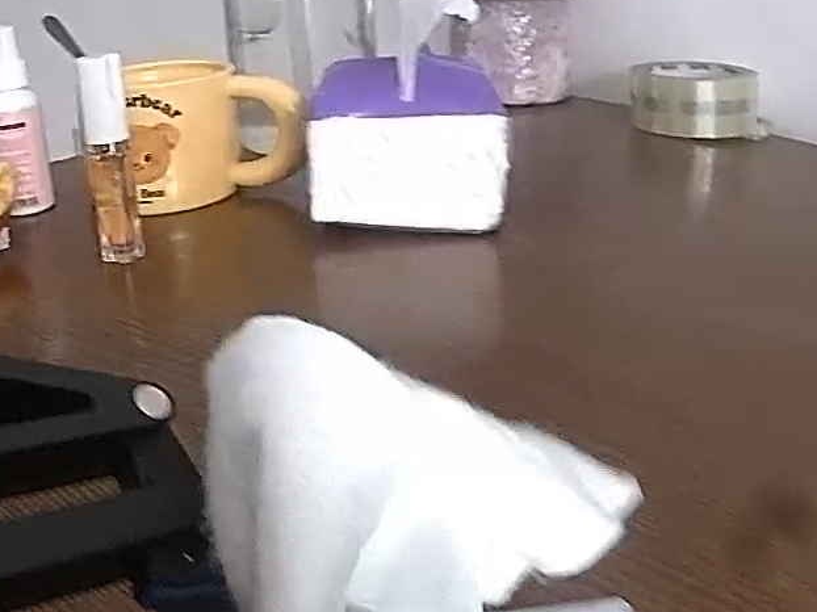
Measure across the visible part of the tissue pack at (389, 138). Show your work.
True size ≈ 10.2 cm
Edges: (307, 133), (508, 147)
Size in the image = sqrt((508 - 307)^2 + (147 - 133)^2) = 201 px
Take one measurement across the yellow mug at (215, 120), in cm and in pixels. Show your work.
True size ≈ 8.5 cm
Edges: (211, 62), (221, 199)
Size in the image = sqrt((221 - 211)^2 + (199 - 62)^2) = 137 px
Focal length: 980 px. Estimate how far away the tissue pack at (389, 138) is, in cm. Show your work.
Distance = focal length * true size / size in the image = 980 * 10.2 / 201 = 49.7 cm
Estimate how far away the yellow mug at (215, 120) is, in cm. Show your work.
Distance = focal length * true size / size in the image = 980 * 8.5 / 137 = 60.8 cm
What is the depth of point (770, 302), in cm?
41.3
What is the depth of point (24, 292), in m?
0.49
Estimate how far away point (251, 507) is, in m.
0.14
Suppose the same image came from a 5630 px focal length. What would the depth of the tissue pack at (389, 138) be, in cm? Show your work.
Distance = focal length * true size / size in the image = 5630 * 10.2 / 201 = 285.7 cm
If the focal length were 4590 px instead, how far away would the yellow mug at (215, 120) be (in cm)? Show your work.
Distance = focal length * true size / size in the image = 4590 * 8.5 / 137 = 284.8 cm
